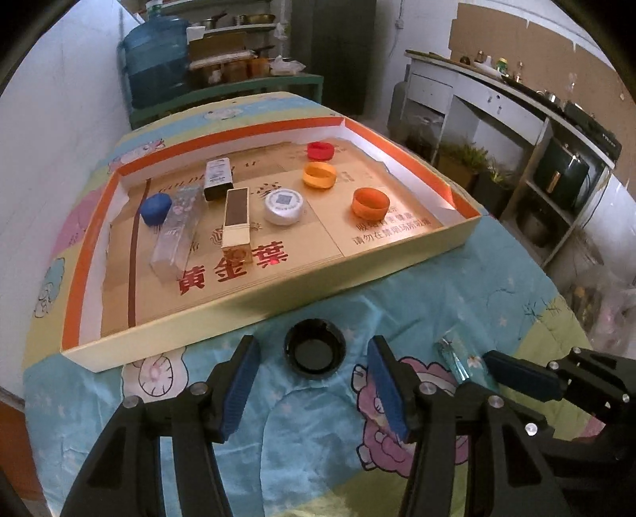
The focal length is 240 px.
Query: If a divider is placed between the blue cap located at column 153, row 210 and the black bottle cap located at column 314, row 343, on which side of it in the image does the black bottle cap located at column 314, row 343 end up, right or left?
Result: right
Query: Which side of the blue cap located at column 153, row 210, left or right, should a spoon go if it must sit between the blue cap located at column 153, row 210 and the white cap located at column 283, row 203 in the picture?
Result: right
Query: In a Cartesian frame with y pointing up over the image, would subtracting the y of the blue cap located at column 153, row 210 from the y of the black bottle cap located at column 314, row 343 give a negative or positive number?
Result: negative
